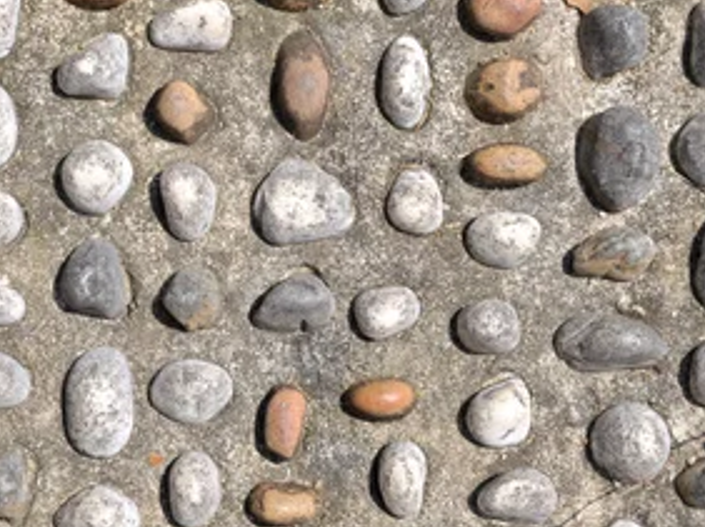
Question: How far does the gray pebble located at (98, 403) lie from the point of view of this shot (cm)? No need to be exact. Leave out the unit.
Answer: 112

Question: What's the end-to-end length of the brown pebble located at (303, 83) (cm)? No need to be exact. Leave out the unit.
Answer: 6

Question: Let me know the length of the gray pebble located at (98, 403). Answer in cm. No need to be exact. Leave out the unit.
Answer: 6

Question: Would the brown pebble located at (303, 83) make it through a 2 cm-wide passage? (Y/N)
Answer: N

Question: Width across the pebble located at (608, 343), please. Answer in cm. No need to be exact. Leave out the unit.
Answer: 3

